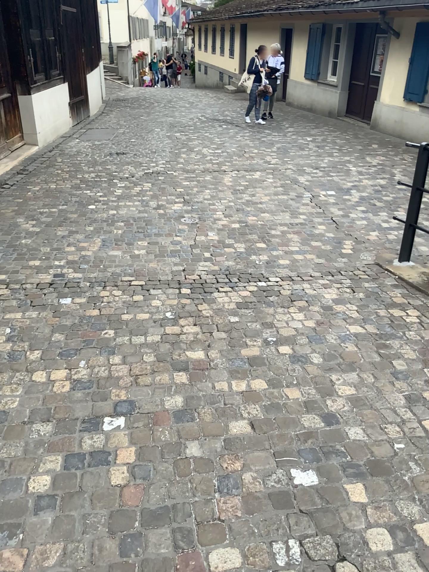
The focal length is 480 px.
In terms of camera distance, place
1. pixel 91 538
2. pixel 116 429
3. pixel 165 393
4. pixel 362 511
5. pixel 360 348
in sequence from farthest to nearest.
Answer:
pixel 360 348
pixel 165 393
pixel 116 429
pixel 362 511
pixel 91 538

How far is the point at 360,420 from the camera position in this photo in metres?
2.16

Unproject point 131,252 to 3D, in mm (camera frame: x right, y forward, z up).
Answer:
(-701, 4074, 234)

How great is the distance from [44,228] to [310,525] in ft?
12.4

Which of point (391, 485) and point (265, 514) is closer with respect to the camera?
point (265, 514)

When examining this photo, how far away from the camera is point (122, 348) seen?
2.70 metres

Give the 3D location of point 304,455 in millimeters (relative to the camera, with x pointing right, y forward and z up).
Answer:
(371, 1951, -723)

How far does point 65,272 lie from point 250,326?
1575 millimetres

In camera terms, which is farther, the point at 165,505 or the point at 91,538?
the point at 165,505

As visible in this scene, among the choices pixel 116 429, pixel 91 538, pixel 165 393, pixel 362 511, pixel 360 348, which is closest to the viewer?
pixel 91 538

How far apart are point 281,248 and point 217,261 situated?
0.67 m

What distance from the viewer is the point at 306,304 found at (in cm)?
327

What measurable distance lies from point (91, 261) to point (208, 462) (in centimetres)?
236

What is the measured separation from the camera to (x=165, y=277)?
363 cm

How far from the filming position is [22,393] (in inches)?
90.9

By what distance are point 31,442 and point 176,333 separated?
1.09m

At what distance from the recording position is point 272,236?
449 cm

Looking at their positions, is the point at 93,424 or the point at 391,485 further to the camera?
the point at 93,424

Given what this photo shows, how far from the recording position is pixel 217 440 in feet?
6.67

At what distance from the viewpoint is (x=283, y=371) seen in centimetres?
253

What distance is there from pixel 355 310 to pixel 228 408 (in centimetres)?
138

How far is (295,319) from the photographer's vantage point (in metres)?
3.06

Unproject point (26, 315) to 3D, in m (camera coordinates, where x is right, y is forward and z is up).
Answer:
(-1.19, 3.03, -0.22)
